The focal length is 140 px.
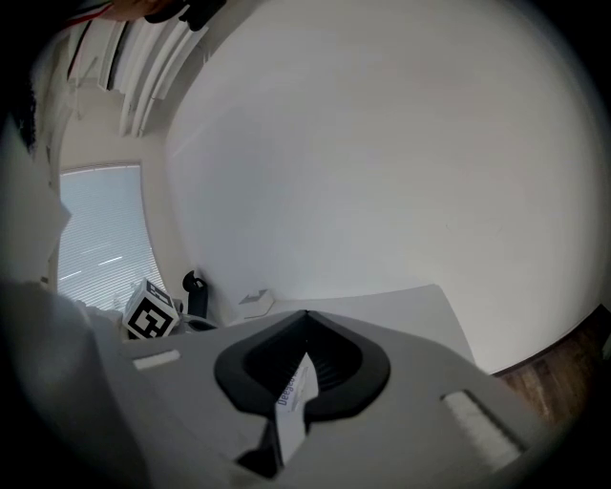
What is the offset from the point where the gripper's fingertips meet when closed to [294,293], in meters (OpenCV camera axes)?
(-0.050, 0.167, 0.472)

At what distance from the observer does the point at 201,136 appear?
0.640 meters

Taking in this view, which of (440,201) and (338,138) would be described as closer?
(440,201)

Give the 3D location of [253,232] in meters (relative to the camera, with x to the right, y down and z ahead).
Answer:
(-0.234, -0.036, 0.593)

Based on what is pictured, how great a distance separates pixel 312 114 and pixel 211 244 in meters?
0.849

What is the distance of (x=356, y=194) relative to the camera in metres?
0.385

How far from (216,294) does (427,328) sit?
120.0cm

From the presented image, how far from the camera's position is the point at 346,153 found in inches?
14.41

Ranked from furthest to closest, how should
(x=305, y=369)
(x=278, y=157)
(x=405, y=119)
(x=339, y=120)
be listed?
(x=278, y=157)
(x=339, y=120)
(x=405, y=119)
(x=305, y=369)

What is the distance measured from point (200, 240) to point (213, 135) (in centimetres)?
65.9

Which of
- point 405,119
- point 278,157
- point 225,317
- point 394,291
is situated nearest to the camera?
point 405,119

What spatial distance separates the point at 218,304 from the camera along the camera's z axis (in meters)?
0.974

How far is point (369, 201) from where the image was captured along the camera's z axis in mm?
374

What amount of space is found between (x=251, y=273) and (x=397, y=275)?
2.022ft

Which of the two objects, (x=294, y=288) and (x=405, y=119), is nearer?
(x=405, y=119)

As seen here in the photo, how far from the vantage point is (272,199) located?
0.511 meters

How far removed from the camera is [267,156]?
477mm

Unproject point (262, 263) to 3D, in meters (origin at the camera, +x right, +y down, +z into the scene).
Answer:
(-0.204, 0.098, 0.615)

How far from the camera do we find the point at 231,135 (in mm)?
532

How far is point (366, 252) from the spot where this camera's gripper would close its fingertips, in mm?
356

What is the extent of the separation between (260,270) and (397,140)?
69.2 centimetres

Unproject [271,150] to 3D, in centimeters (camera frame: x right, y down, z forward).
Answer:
(-13.3, -32.8, 46.4)

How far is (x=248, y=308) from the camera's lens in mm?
543

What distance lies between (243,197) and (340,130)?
0.449m

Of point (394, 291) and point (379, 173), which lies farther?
point (394, 291)

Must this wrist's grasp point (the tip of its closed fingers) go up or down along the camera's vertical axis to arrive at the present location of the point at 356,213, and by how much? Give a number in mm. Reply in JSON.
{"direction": "up", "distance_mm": 132}

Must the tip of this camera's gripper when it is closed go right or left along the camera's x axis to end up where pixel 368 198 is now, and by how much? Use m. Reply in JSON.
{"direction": "right", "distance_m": 0.172}
